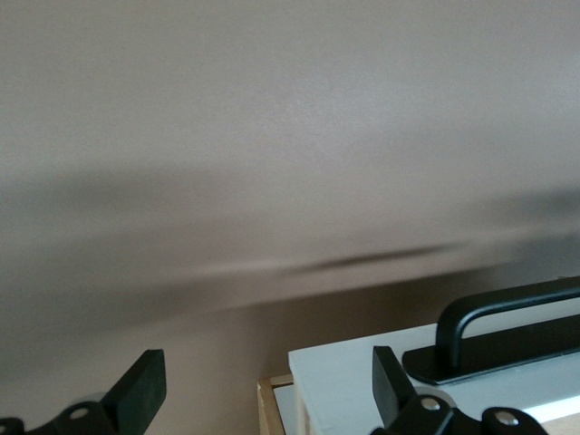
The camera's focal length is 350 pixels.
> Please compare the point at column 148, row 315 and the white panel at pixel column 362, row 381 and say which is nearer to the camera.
The white panel at pixel column 362, row 381.
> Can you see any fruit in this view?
No, there is no fruit in view.
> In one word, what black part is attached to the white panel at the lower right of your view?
Handle
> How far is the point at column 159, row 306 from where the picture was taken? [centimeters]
~30.2 centimeters.
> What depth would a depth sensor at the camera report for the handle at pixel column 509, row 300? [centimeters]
~19.7 centimeters.
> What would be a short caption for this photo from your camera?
Black gripper fingers near a white panel
